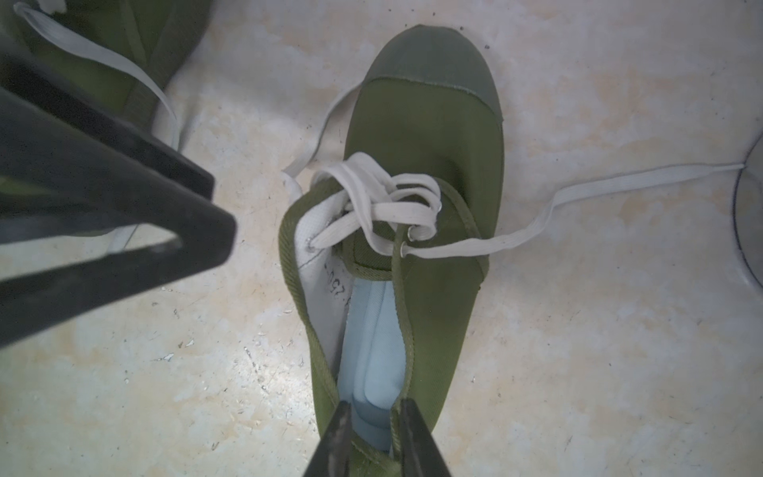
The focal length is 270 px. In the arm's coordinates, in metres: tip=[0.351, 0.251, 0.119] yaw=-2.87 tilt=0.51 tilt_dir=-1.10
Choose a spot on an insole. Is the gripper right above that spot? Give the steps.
Insole: at (372, 365)
Going straight down, the gripper lands at: (390, 348)
Offset right in the picture ≈ -0.011 m
Offset up in the picture ≈ -0.008 m
Picture right, in the arm's axes = (cos(yaw), sin(yaw)) = (cos(-2.87), sin(-2.87)) = (-0.963, -0.268)
Picture up, in the arm's axes = (-sin(yaw), cos(yaw)) = (0.268, -0.963)
Move = offset right * picture right + offset up * picture up = -0.011 * (-0.963, -0.268) + (-0.008) * (0.268, -0.963) = (0.008, 0.011) m
Goal = tip + move = (0.351, 0.251) + (0.008, 0.011) = (0.359, 0.262) m
Distance to move = sqrt(0.008^2 + 0.011^2) = 0.014 m
Lined up (within 0.02 m)? 0.014 < 0.02, so yes
